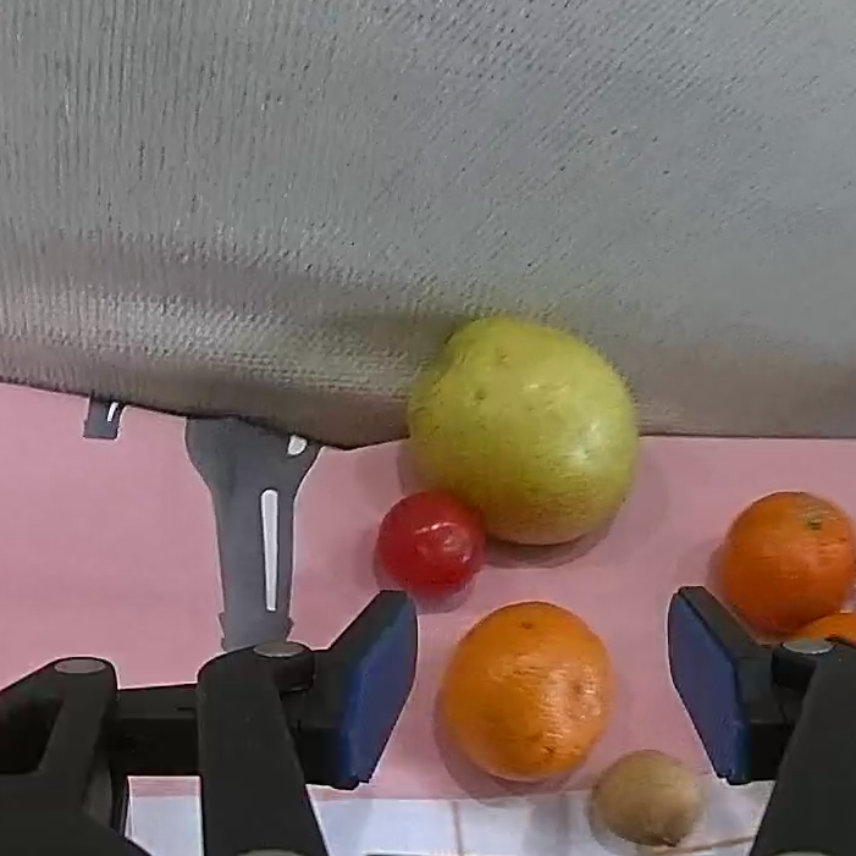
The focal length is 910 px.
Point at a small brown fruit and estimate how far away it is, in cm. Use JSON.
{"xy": [647, 800], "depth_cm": 21.0}
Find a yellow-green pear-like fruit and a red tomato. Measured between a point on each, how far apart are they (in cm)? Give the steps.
Yellow-green pear-like fruit: pixel (525, 428), depth ≈ 25.5 cm
Red tomato: pixel (430, 540), depth ≈ 24.3 cm
Difference in the image plane ≈ 3.9 cm
Depth difference = 25.5 - 24.3 = 1.2 cm
Straight-line distance = sqrt(difference in the image plane^2 + depth difference^2) = sqrt(3.9^2 + 1.2^2) = 4.1 cm
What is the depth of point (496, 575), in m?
0.268
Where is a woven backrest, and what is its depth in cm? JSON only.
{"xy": [537, 6], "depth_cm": 23.5}
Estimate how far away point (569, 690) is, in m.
0.212
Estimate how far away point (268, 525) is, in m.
0.244
